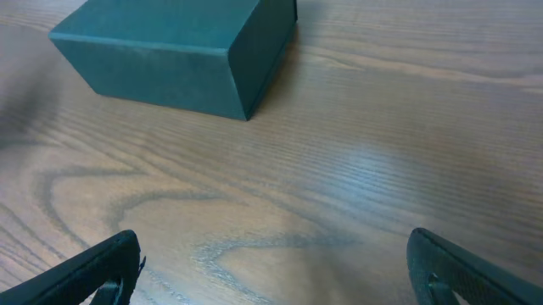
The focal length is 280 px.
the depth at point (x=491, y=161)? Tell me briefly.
Estimated at 21.2cm.
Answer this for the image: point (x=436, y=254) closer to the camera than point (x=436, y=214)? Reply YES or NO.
YES.
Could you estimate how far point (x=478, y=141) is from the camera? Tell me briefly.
22.3cm, roughly.
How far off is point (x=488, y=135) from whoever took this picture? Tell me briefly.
About 22.4cm from the camera.
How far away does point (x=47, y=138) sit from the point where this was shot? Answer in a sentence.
Its depth is about 30.4cm.
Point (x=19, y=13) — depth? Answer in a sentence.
Point (x=19, y=13) sits about 51.4cm away.
